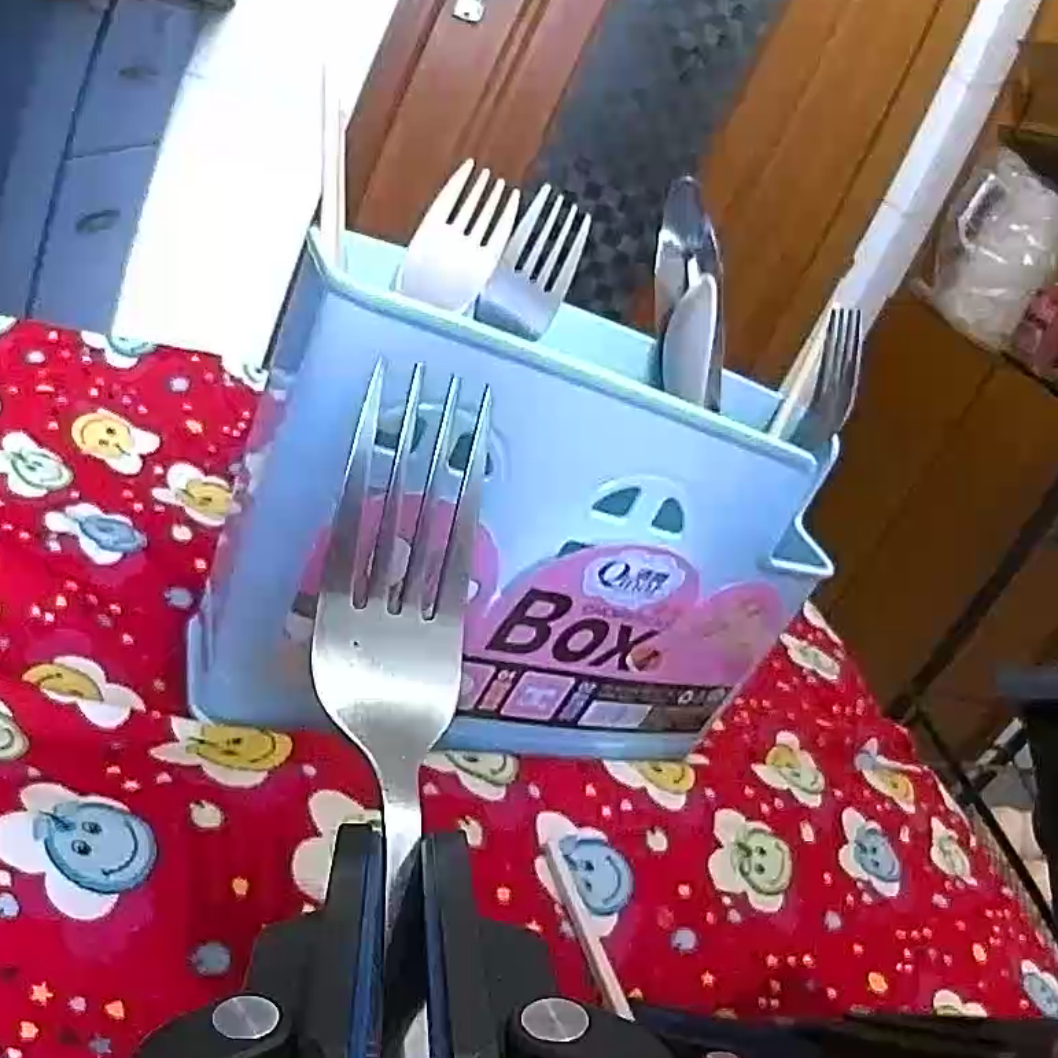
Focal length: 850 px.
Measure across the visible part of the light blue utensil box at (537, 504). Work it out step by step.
Actual size ≈ 14.2 cm
Edge pixels: (465, 748), (594, 316)
Size in pixels = √((594 − 465)² + (748 − 316)²) = 451 px
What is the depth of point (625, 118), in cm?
116.5
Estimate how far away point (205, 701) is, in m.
0.251
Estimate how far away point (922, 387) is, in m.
1.030
